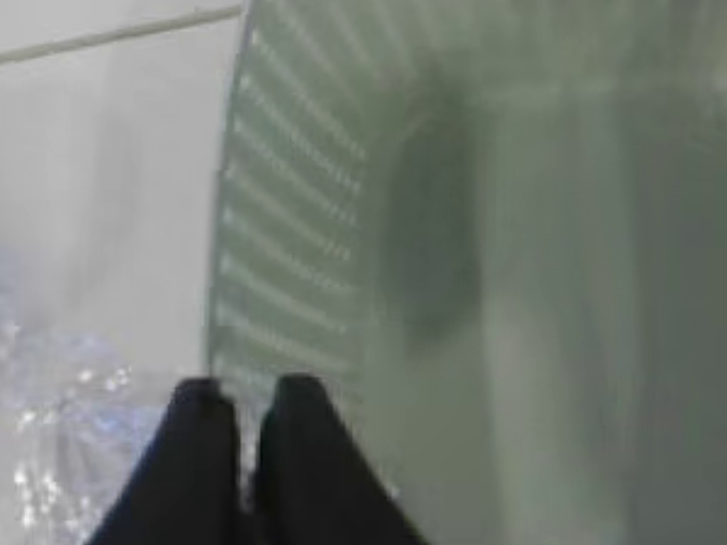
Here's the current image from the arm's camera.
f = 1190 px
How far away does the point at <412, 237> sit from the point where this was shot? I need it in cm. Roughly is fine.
Somewhere near 35 cm.
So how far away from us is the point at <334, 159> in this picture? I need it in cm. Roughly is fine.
Maybe 33 cm.
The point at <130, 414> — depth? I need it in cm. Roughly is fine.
The depth is 36 cm.
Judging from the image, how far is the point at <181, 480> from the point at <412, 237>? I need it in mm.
They're about 259 mm apart.
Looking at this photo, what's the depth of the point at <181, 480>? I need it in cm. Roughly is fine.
Depth: 10 cm.
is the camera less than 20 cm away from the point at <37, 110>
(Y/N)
N
